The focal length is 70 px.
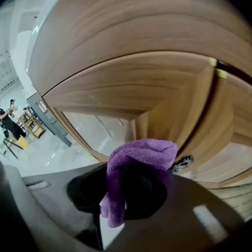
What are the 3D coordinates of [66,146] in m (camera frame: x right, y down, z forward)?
(-0.849, 0.306, 0.848)

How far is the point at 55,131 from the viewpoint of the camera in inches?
25.03

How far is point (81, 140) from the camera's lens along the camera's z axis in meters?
0.227

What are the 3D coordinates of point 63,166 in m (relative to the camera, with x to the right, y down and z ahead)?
(-0.742, 0.492, 0.647)

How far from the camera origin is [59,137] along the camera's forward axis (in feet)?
2.247

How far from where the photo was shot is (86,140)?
0.207m

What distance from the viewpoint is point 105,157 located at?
26.0cm

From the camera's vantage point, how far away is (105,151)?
0.703ft

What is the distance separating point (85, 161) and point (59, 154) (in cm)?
50.4

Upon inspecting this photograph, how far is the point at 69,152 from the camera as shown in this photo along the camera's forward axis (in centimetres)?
78.1

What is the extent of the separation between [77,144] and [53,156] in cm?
45.4

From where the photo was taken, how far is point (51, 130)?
1.918 ft

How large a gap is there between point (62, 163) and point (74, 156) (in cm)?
19.6

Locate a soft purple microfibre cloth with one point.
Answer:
[144,154]
